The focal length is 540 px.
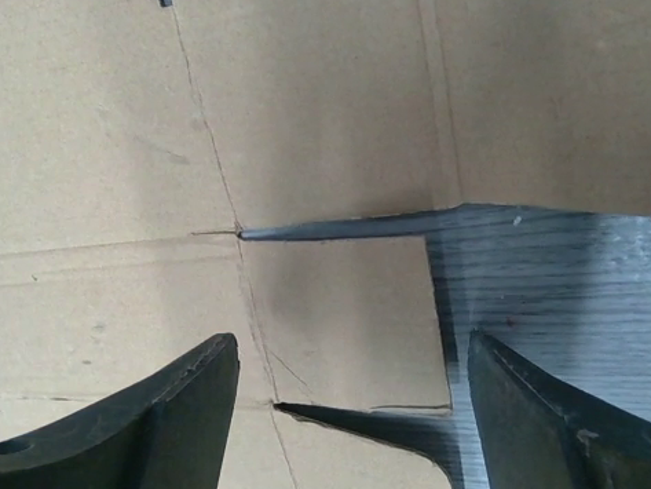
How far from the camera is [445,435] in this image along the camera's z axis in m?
0.161

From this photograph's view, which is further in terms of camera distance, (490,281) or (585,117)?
(490,281)

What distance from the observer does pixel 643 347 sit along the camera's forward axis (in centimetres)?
13.0

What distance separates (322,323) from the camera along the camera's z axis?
0.525 feet

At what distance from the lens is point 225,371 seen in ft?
0.450

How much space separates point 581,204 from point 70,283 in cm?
16.2

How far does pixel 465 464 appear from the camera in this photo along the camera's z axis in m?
0.163

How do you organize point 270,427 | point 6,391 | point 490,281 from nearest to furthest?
1. point 490,281
2. point 270,427
3. point 6,391

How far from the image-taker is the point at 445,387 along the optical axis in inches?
6.09

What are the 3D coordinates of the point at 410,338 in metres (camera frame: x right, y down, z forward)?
(0.024, 0.027, 0.152)

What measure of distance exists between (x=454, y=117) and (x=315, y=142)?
0.116 ft

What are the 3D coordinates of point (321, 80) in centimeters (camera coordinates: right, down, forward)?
(-0.1, -3.9, 13.3)

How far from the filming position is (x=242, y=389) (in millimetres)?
181

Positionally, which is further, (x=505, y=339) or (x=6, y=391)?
(x=6, y=391)

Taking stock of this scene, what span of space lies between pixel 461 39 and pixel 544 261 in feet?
0.183

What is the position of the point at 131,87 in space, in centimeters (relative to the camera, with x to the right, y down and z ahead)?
(-5.2, -4.2, 15.2)

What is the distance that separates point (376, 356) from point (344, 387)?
0.055 feet

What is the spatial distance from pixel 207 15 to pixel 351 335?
93 mm

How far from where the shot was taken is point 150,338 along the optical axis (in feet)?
0.612

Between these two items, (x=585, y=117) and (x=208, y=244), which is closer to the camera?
(x=585, y=117)

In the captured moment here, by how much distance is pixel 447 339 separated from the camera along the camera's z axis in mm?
148

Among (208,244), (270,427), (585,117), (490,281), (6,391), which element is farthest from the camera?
(6,391)

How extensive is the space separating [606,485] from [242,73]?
0.390 feet
